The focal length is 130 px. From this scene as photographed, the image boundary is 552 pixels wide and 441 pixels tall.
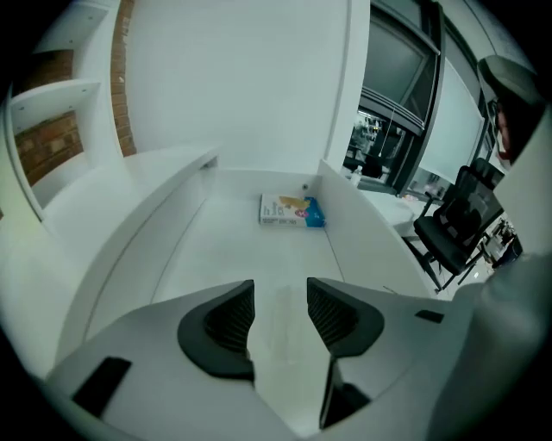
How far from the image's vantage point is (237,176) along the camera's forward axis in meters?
0.300

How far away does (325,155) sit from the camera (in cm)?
56.9

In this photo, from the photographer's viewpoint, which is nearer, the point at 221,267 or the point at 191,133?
the point at 221,267

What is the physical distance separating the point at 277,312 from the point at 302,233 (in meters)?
0.157

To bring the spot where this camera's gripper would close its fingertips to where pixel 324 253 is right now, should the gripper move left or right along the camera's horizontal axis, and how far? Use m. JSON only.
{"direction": "right", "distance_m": 0.082}

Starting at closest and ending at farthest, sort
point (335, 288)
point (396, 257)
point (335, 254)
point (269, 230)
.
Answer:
1. point (335, 288)
2. point (396, 257)
3. point (335, 254)
4. point (269, 230)

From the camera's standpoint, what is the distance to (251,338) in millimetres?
126

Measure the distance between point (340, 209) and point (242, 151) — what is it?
0.510 meters

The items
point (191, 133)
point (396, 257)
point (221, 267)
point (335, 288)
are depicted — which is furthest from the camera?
point (191, 133)

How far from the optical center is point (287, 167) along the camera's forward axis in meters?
0.606

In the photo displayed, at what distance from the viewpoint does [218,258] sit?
21.0cm

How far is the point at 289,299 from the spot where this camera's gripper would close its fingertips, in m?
0.086

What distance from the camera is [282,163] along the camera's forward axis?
0.591m

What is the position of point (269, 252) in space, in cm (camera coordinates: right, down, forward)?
(-1.4, 6.0, 22.9)

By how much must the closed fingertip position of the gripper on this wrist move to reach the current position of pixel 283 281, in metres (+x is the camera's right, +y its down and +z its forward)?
(0.002, 0.043, 0.081)

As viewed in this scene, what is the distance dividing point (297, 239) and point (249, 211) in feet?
0.430

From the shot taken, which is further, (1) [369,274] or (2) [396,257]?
(1) [369,274]

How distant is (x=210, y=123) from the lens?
44.6 cm

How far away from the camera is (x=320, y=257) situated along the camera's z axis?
0.227 meters

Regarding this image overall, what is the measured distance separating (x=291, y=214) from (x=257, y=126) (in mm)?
445

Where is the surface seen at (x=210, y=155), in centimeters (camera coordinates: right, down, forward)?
(-13.0, -12.4, 22.2)

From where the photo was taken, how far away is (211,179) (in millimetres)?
298

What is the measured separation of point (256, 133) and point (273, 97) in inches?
6.40

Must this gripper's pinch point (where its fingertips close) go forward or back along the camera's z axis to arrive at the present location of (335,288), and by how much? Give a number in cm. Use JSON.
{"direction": "back", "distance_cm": 4.4}

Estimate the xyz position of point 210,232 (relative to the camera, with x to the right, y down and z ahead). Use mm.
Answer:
(-136, 28, 250)

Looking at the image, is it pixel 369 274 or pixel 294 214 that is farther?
pixel 294 214

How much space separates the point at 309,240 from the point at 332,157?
0.497 meters
